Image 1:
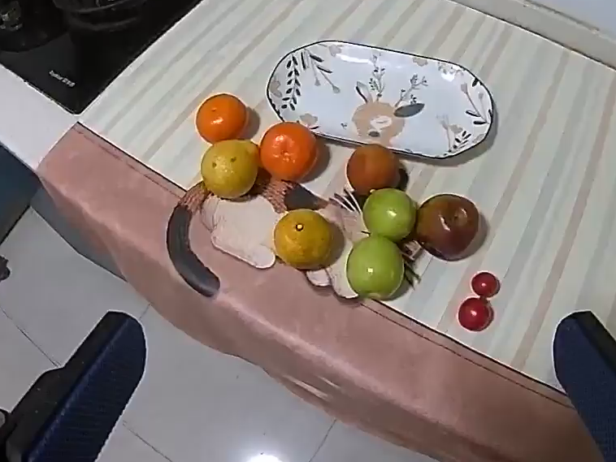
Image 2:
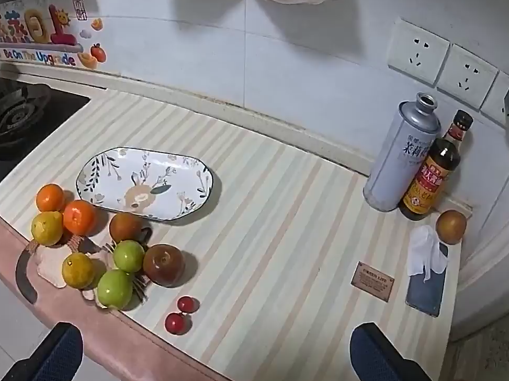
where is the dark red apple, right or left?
Left
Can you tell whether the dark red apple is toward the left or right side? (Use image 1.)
Right
